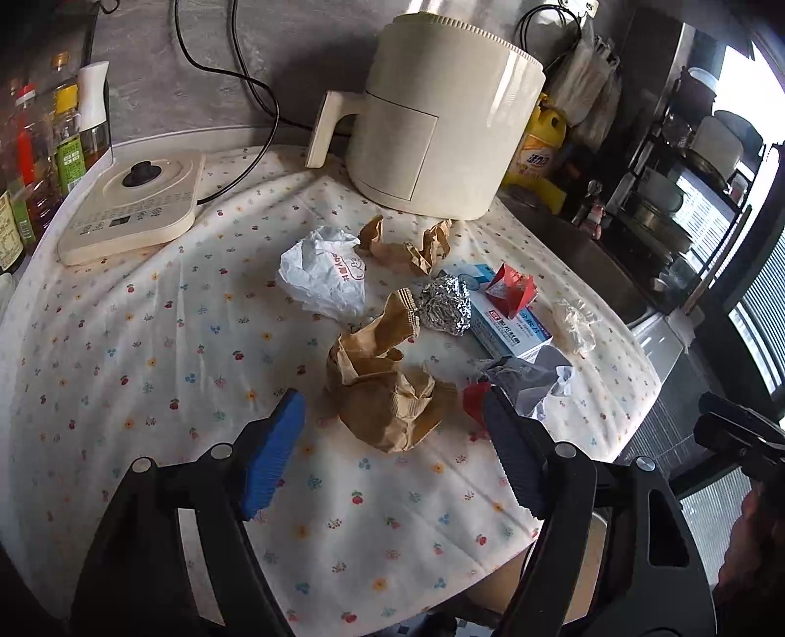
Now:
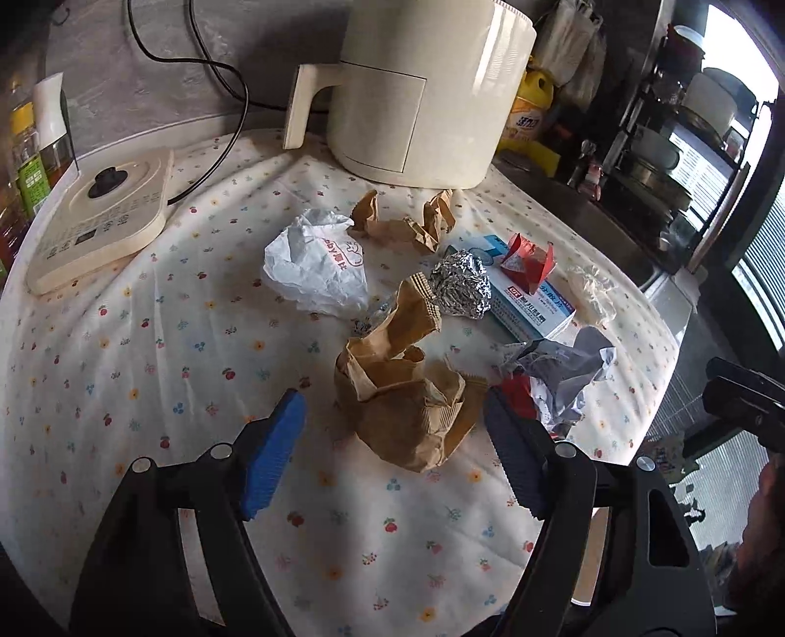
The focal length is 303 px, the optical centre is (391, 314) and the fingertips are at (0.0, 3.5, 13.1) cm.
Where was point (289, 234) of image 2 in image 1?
[303, 246]
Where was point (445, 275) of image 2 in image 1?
[432, 295]
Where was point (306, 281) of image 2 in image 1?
[313, 287]
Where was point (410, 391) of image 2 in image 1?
[385, 381]
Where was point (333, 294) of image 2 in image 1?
[334, 300]
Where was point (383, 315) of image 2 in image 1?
[372, 320]
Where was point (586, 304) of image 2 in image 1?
[566, 334]
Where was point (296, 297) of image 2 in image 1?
[303, 299]
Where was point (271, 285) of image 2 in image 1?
[283, 286]
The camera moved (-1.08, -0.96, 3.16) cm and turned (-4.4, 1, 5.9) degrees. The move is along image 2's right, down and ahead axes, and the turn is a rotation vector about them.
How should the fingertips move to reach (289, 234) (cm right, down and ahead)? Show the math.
Match in image 1: (303, 246)
Lens distortion: small
Corrected for the turn = (303, 246) rotated by (4.4, -1, -5.9) degrees = (288, 231)
Disparity in y = 231 - 234 = -3 px, too small to triangulate
Estimated depth ≈ 19.9 cm
Right of the camera ≈ -7.2 cm
Down from the camera ≈ -5.6 cm
Offset = (right, down, depth) - fingertips = (-7.2, -5.6, 19.9) - (0.0, 3.5, 13.1) = (-7.2, -9.1, 6.8) cm
Between the fingers? no
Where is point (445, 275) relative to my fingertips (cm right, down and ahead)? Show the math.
Match in image 1: (432, 295)
Lens distortion: small
Corrected for the turn = (432, 295) rotated by (4.4, -1, -5.9) degrees = (424, 268)
Disparity in x = 424 - 445 = -21 px
Pixels from centre = 424 - 391 = 33 px
Depth = (focal length · move right - pixels from centre · move ahead) / disparity = (303 · (-1.08) - 33 · 3.16) / (-21) = (-327.24 - 104.28) / (-21) = -431.52 / (-21) = 20.5 cm
Right of the camera = (x - centre x) · depth / focal length = (445 - 391) · 20.5 / 303 = 3.7 cm
Down from the camera = (y - centre y) · depth / focal length = (275 - 314) · 20.5 / 303 = -2.6 cm
Offset = (right, down, depth) - fingertips = (3.7, -2.6, 20.5) - (0.0, 3.5, 13.1) = (3.7, -6.1, 7.4) cm
Between the fingers? no
